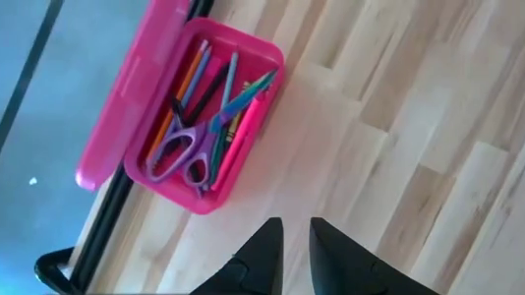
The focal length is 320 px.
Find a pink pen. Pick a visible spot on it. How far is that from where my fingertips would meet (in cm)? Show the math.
Where the fingertips would meet: at (300, 235), depth: about 11.0 cm
Pink pen: at (245, 124), depth: about 39.4 cm
Forward = object depth - fingertip depth = 39.4 - 11.0 = 28.4 cm
Right of the fingertips: about -4.1 cm
Down from the fingertips: about -8.7 cm
Total distance = sqrt(forward^2 + right^2 + down^2) = sqrt(28.4^2 + (-4.1)^2 + (-8.7)^2) = 30.0 cm
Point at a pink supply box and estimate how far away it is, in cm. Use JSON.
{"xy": [168, 38], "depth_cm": 29.1}
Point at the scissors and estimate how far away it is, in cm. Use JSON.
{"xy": [197, 137], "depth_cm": 39.6}
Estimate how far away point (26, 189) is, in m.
1.482
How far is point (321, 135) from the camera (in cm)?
38.6
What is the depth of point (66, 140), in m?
1.447
